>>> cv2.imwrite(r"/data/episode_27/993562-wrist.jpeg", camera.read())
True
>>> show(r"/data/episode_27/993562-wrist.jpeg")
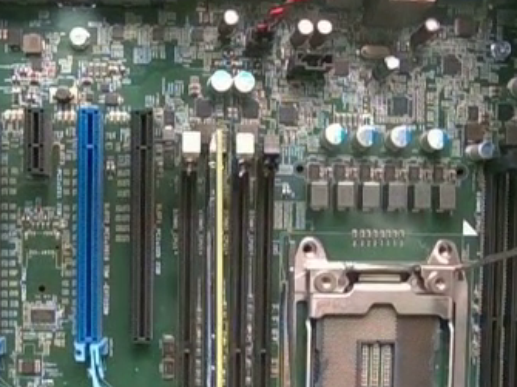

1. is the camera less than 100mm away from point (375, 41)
no
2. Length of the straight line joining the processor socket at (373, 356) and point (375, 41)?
129mm
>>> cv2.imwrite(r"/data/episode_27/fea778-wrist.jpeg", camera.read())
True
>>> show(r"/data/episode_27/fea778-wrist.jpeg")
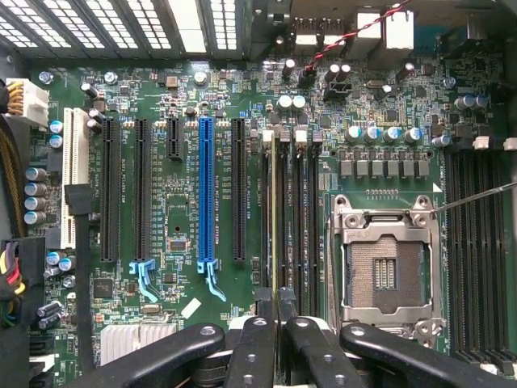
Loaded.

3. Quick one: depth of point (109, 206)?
199mm
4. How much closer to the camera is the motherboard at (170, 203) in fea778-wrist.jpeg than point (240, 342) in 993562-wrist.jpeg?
33mm
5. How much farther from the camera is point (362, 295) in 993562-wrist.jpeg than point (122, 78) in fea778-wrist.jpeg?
37mm
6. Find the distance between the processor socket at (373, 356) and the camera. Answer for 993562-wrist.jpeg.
250mm
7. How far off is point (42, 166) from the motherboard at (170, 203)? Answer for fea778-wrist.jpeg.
87mm
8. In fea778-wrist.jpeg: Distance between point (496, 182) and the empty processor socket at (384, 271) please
101mm
